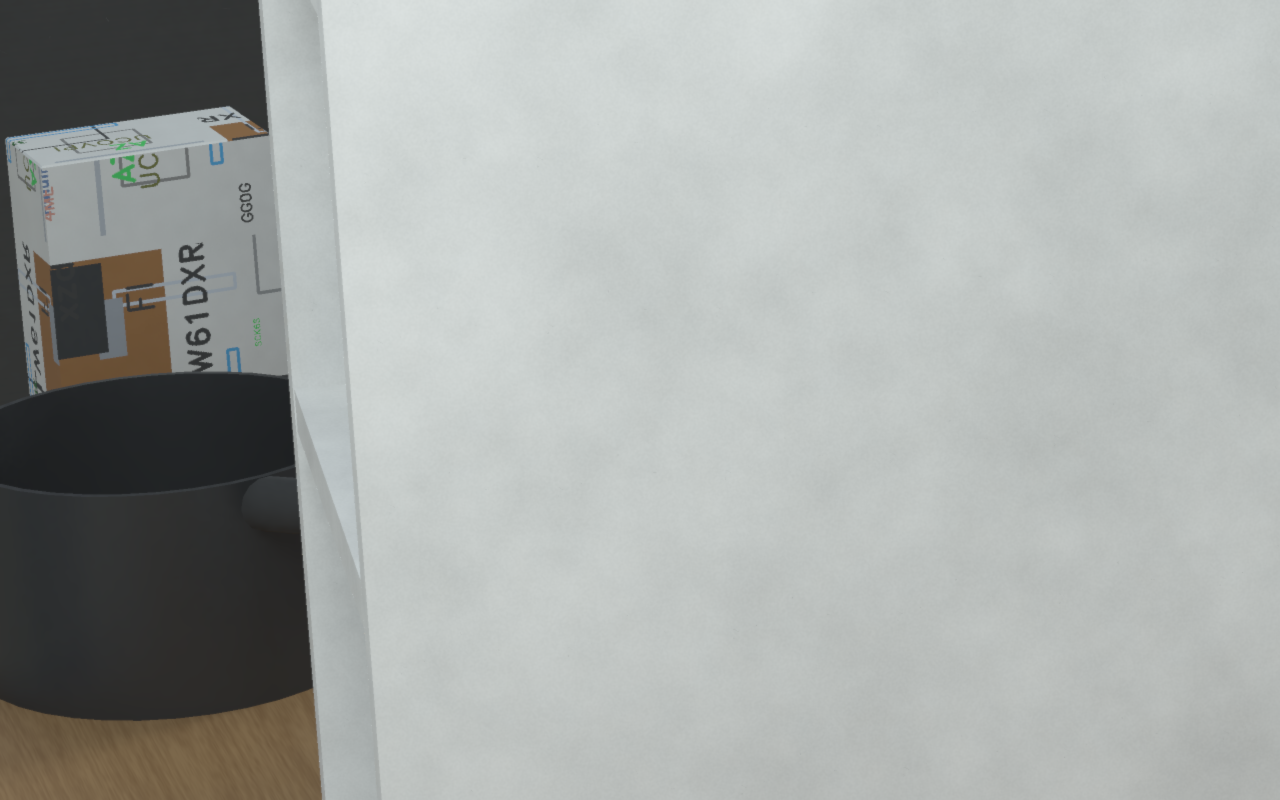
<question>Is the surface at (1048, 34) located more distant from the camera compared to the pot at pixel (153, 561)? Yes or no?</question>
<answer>No.</answer>
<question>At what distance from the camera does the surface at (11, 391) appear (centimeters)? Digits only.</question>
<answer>259</answer>
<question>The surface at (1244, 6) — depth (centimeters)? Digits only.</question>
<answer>140</answer>
